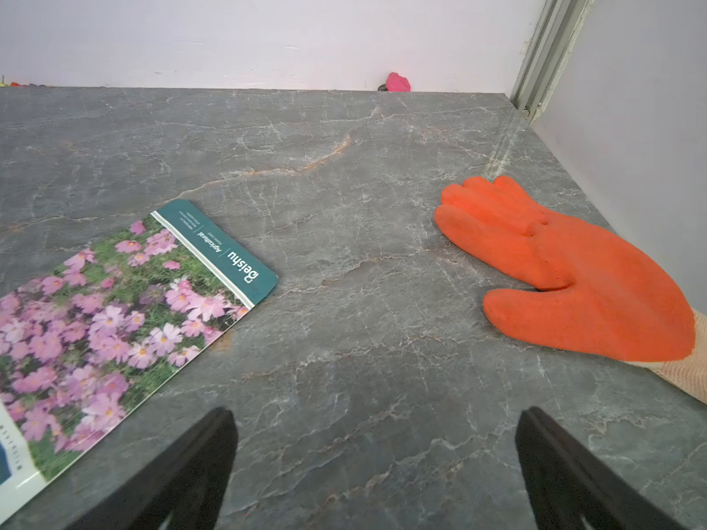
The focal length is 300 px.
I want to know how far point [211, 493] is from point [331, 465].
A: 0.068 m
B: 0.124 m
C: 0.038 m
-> A
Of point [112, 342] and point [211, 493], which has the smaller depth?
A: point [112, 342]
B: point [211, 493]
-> B
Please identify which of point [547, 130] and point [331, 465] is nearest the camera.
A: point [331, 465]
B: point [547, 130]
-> A
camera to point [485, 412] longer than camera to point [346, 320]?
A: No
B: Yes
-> A
